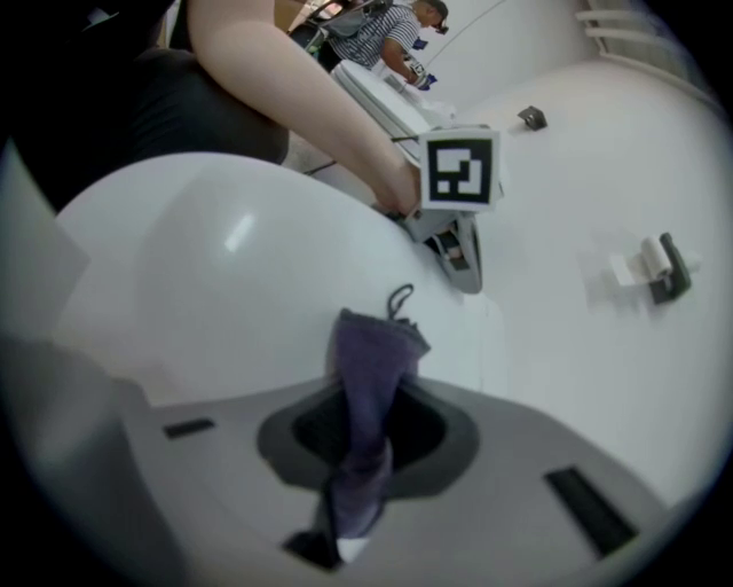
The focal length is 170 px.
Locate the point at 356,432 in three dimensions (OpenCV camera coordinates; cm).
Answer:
(-0.6, 7.6, 7.7)

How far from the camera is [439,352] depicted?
0.180 metres

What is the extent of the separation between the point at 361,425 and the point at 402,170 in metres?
0.199

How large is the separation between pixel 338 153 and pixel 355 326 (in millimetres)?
167

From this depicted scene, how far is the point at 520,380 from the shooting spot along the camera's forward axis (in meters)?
0.401

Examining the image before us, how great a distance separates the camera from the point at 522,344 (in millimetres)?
441

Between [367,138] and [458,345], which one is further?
[458,345]

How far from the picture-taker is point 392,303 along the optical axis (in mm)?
147

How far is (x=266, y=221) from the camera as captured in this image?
0.094 m

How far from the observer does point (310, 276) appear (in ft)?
0.352

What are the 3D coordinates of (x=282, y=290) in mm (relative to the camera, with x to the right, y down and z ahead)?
(-50, 1, 95)

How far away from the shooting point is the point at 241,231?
0.084 metres

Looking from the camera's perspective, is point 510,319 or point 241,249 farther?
point 510,319

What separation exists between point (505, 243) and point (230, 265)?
0.860 m

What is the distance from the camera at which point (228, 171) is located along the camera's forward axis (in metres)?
0.081

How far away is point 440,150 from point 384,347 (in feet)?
0.508

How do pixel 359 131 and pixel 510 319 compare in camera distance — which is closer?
pixel 359 131

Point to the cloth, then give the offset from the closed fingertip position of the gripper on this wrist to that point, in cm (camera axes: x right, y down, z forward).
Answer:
(369, 367), offset (0.7, -0.9, -1.3)
